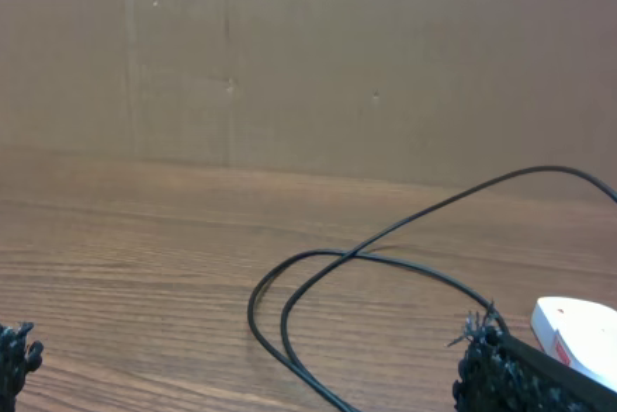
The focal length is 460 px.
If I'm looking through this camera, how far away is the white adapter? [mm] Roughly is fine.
approximately 288 mm
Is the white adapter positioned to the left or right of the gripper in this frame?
right
